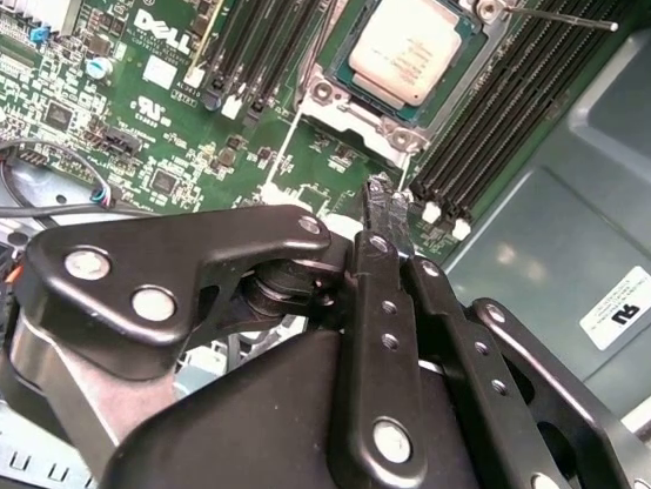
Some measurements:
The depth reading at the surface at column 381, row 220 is 157mm.
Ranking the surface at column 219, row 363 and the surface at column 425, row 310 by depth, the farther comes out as the surface at column 219, row 363.
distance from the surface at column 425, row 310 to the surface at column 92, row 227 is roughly 73mm
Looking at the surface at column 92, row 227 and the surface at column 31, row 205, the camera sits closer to the surface at column 92, row 227.
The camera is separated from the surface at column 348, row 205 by 261mm.
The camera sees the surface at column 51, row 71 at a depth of 223mm.
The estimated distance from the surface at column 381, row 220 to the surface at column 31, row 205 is 198mm.
